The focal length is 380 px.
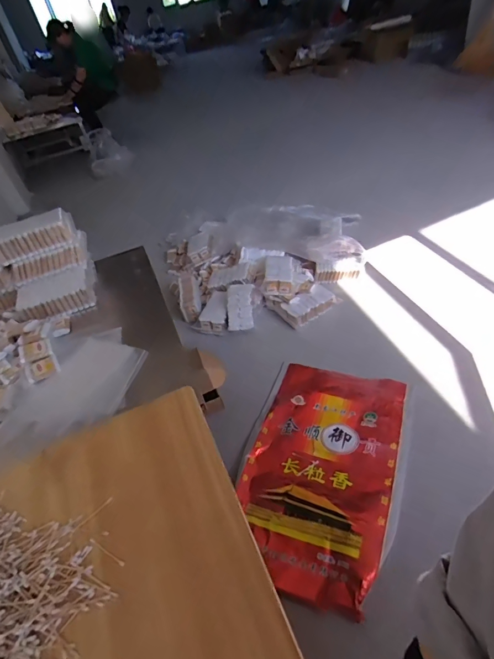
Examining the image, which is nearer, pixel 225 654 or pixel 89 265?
pixel 225 654

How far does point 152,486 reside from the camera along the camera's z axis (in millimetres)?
613

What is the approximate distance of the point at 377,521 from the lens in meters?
0.981

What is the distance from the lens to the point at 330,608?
86.9cm

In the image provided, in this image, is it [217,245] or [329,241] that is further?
[217,245]

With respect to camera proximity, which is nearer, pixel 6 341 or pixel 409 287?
pixel 6 341

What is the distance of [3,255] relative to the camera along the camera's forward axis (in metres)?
1.132

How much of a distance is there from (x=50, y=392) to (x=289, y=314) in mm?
962

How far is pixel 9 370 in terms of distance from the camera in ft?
3.107

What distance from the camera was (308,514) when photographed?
1.037 metres

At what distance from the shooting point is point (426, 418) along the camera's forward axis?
1167 millimetres

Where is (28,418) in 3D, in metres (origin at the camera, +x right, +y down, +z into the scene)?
(-0.500, 0.204, 0.871)

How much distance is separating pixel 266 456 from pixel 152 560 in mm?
683

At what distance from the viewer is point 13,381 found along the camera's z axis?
0.933m

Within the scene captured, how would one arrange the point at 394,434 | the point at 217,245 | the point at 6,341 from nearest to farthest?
the point at 6,341, the point at 394,434, the point at 217,245

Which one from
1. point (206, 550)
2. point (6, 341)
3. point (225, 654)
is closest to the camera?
point (225, 654)

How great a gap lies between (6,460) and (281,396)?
2.684ft

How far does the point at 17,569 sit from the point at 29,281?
2.934ft

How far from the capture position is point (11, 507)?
62.0 cm

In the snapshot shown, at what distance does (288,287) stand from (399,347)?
503 mm

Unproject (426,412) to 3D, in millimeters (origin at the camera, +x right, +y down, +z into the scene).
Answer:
(559, 259, 1185)

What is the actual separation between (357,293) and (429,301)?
0.375 metres

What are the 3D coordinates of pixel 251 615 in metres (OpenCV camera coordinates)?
(0.005, 0.348, 0.463)
